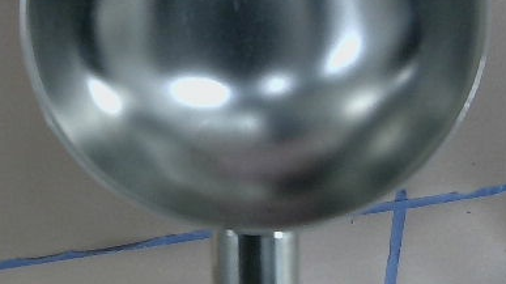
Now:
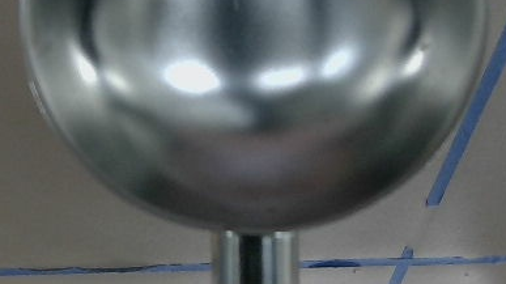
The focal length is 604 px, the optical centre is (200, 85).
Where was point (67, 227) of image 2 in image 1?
[54, 204]
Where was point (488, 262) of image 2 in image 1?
[486, 195]
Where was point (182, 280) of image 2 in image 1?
[180, 254]
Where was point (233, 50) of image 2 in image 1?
moved
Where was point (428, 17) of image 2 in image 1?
moved
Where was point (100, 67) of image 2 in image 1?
moved
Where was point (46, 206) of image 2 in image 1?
[29, 182]
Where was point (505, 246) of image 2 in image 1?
[499, 174]
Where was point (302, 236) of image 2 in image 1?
hidden
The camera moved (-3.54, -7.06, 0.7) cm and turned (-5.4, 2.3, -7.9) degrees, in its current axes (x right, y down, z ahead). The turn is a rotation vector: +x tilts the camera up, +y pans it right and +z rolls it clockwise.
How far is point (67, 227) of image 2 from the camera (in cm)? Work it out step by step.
Same point in image 1: (54, 204)
Lens distortion: small
With the camera's turn undone = (54, 204) rotated by (5.4, -2.3, 7.9) degrees = (19, 124)
Shift in y = 124 − 227 = -103 px
Pixels from centre = 124 − 85 = 39 px
Depth = (focal length × move down − pixels from centre × move ahead) ÷ shift = (604 × (-7.06) − 39 × 0.7) ÷ (-103) = (-4264.24 − 27.3) ÷ (-103) = -4291.54 ÷ (-103) = 41.7 cm
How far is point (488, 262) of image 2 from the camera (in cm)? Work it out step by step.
Same point in image 1: (486, 195)
Lens distortion: small
With the camera's turn undone = (486, 195) rotated by (5.4, -2.3, 7.9) degrees = (440, 171)
Shift in y = 171 − 262 = -91 px
Pixels from centre = 171 − 85 = 86 px
Depth = (focal length × move down − pixels from centre × move ahead) ÷ shift = (604 × (-7.06) − 86 × 0.7) ÷ (-91) = (-4264.24 − 60.2) ÷ (-91) = -4324.44 ÷ (-91) = 47.5 cm
